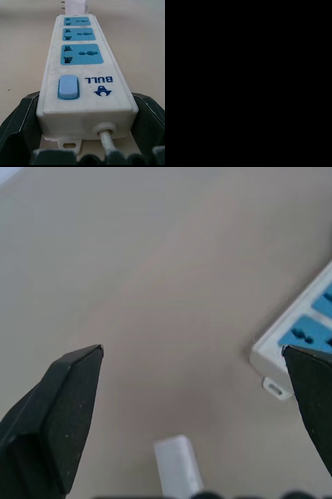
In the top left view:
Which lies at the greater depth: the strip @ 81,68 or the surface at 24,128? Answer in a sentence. Comparing how far the strip @ 81,68 and the surface at 24,128 are from the camera, the farther is the strip @ 81,68.
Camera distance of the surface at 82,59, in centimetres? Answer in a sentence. The distance from the camera to the surface at 82,59 is 10.5 cm.
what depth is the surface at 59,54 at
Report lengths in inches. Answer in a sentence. The distance from the camera to the surface at 59,54 is 4.4 in.
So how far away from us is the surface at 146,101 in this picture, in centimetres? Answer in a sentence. From where the picture was taken, the surface at 146,101 is about 7.5 cm away.
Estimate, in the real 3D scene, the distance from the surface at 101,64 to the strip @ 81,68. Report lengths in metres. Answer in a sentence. The real-world distance between the surface at 101,64 and the strip @ 81,68 is approximately 0.015 m.
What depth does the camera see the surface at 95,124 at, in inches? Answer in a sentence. Seen from the camera, the surface at 95,124 lies at a depth of 3.0 in.
